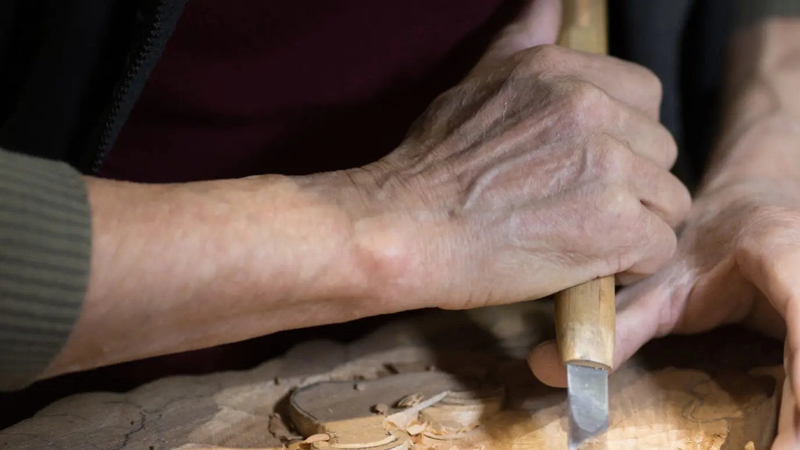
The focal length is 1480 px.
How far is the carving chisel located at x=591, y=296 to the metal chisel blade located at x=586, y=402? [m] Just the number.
0.040
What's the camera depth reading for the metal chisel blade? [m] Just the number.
0.478
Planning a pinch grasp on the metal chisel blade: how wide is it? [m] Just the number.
0.013
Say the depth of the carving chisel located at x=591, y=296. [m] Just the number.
0.497
